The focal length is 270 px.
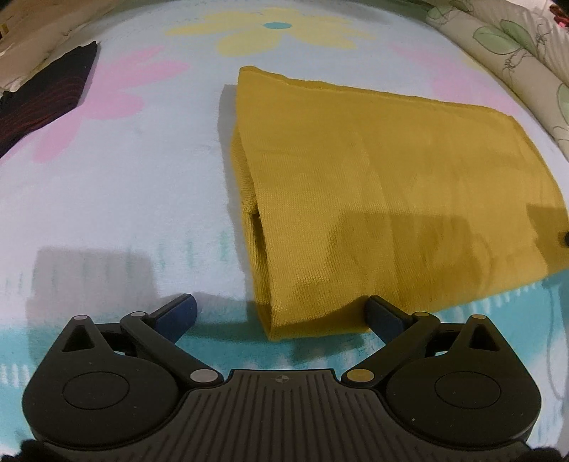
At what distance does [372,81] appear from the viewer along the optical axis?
0.872 feet

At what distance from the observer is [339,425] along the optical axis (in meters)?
0.046

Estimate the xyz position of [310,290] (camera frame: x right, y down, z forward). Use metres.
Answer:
(0.014, 0.026, 0.137)

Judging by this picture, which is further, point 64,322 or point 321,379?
point 64,322

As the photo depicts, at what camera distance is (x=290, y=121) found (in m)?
0.192

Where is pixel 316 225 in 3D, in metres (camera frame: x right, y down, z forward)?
(0.019, -0.009, 0.149)

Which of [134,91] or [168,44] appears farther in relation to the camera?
[168,44]

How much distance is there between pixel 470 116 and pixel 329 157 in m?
0.232

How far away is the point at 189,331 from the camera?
129 millimetres

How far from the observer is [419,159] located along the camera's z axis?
0.632ft

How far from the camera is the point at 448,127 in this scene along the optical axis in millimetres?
221

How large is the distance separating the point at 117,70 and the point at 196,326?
34.3 centimetres

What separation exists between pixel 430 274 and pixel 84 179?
0.866 ft

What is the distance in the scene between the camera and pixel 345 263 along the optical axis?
0.145m

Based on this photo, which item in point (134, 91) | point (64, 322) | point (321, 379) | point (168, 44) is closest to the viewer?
point (321, 379)

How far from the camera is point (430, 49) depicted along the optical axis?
0.377 meters

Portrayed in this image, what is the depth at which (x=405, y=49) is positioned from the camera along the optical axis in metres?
0.346

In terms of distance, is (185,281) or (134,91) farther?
(134,91)

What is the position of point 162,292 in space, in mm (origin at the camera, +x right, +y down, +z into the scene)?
(-67, 28, 136)

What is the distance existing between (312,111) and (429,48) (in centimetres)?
44.2

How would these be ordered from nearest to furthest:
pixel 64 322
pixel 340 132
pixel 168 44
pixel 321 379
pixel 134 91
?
1. pixel 321 379
2. pixel 64 322
3. pixel 340 132
4. pixel 134 91
5. pixel 168 44

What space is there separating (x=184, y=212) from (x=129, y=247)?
0.138 feet
